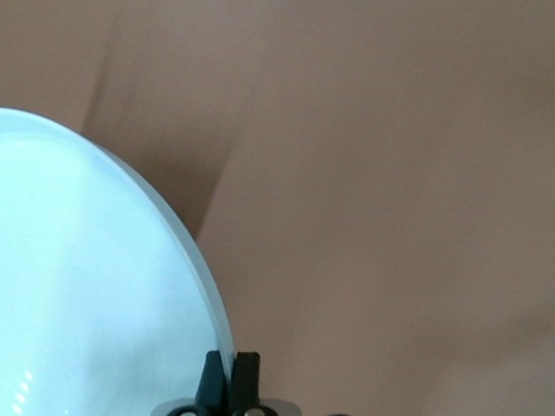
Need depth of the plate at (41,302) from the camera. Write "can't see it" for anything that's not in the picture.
Around 18.3 cm

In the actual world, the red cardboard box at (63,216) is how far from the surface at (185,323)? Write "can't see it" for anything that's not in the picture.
can't see it

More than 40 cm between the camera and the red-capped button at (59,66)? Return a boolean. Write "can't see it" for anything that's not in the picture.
can't see it

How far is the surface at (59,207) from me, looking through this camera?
Around 16.8 cm

